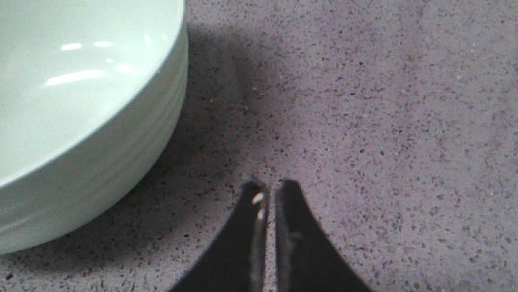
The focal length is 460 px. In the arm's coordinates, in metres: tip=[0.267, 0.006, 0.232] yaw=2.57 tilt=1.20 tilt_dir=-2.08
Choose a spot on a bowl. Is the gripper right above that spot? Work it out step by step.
Bowl: at (77, 40)
Going straight down, the gripper lands: below the image
Error right in the image ≈ -0.145 m
Error up in the image ≈ 0.198 m
Image right, in the arm's axes = (cos(yaw), sin(yaw)) = (cos(2.57), sin(2.57)) = (-0.841, 0.541)
Image up, in the arm's axes = (-sin(yaw), cos(yaw)) = (-0.541, -0.841)
Move = error right × image right + error up × image up = -0.145 × (-0.841, 0.541) + 0.198 × (-0.541, -0.841) = (0.015, -0.245) m
New position = tip + move = (0.267, 0.006) + (0.015, -0.245) = (0.282, -0.239) m
Length of the move = √(0.015² + (-0.245)²) = 0.245 m
Lined up (within 0.02 m)? 0.245 ≥ 0.02, so no
